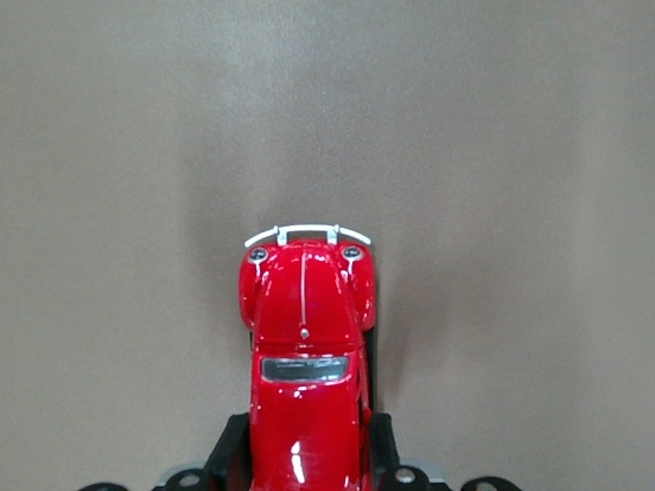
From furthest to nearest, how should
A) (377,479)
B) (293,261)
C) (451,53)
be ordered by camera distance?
(451,53), (293,261), (377,479)

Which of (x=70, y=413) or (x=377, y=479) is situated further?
(x=70, y=413)

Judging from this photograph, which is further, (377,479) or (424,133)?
(424,133)

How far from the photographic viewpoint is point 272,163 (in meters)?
0.166

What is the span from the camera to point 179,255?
170mm

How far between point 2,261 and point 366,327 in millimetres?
138

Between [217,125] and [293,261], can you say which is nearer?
[293,261]

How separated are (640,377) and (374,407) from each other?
10.1 centimetres

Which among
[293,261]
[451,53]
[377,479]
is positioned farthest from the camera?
[451,53]

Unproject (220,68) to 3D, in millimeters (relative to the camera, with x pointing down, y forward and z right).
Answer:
(-62, 164, -38)

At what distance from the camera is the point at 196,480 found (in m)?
0.115

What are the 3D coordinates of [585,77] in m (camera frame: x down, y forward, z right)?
(-0.058, 0.159, 0.090)

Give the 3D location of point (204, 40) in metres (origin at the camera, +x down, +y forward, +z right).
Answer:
(-0.071, 0.164, -0.043)

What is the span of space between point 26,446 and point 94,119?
13.0cm

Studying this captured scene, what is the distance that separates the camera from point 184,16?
0.164 meters

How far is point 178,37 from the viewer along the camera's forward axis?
0.164 meters

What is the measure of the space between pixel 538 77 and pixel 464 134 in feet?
0.104

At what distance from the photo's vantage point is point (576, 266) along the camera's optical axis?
0.164 m

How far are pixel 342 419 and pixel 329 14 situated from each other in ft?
0.440

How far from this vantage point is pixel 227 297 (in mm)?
171

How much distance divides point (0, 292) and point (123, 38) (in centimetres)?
10.5

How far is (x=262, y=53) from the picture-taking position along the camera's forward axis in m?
0.163

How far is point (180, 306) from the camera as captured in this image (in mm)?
172
